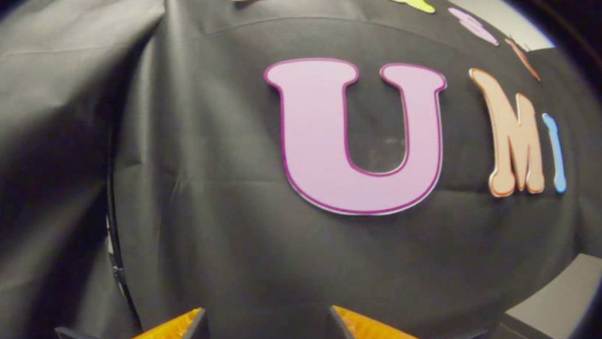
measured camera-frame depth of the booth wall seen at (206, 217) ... 37 centimetres.
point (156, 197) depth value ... 29 centimetres.
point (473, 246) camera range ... 37 centimetres.
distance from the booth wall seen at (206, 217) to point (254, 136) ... 17 centimetres.
